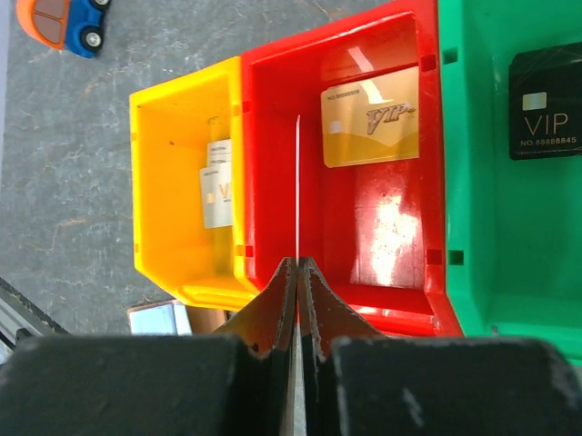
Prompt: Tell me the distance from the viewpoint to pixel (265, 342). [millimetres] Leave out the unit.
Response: 72

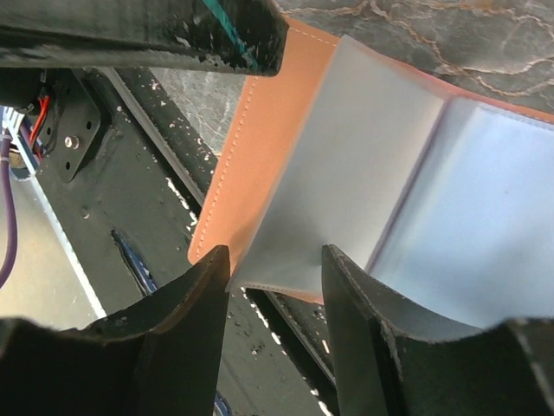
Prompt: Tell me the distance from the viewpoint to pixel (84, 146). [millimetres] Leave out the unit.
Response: 274

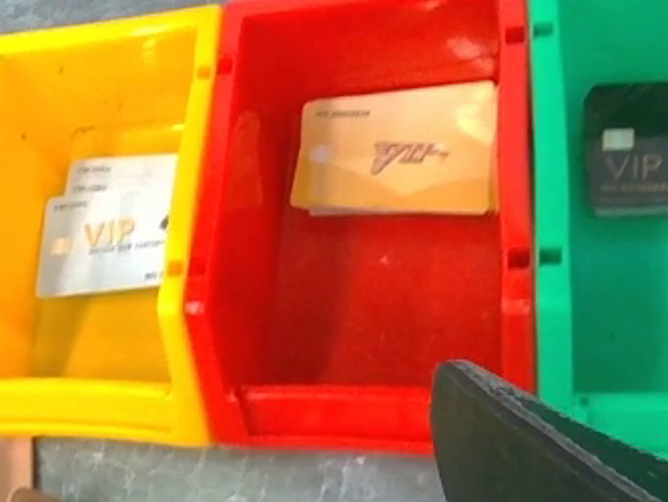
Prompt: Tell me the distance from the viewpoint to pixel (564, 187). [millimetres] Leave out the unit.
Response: 301

